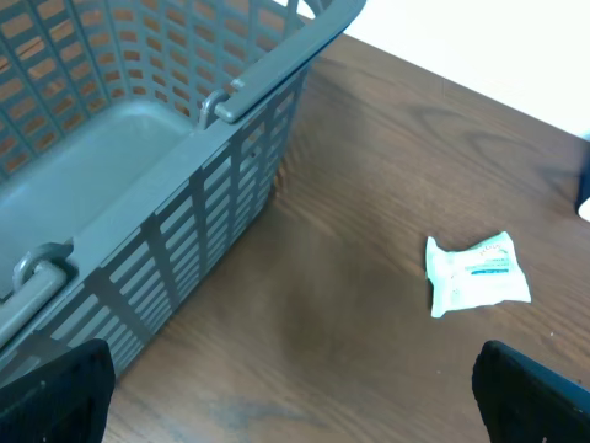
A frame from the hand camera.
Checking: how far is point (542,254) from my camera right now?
The distance between the lens and point (542,254) is 493 mm.
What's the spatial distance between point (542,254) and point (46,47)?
In the real scene, point (542,254) and point (46,47) are separated by 596 mm, point to point.
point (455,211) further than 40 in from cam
no
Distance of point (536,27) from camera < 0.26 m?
no
